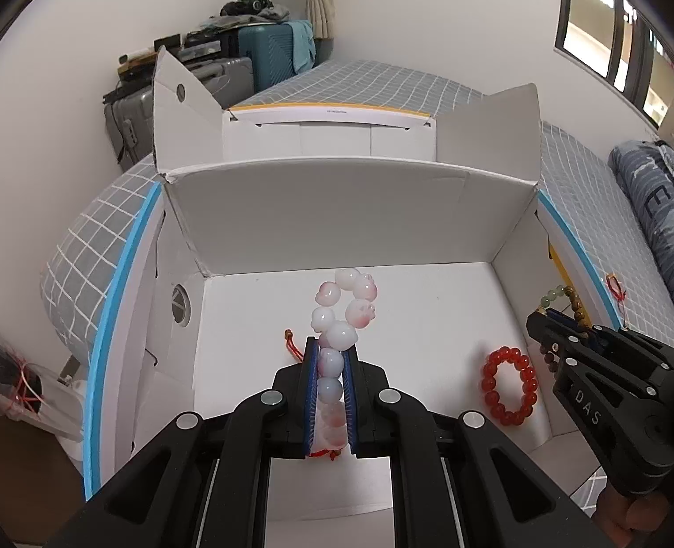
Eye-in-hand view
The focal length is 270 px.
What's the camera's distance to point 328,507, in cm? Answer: It's about 14.2cm away.
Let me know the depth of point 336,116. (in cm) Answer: 36.5cm from the camera.
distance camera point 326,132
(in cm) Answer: It's roughly 37.2cm from the lens.
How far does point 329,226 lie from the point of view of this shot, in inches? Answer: Estimated at 8.8in.
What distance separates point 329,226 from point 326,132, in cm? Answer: My estimate is 22.8cm.
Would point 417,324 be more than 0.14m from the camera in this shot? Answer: yes
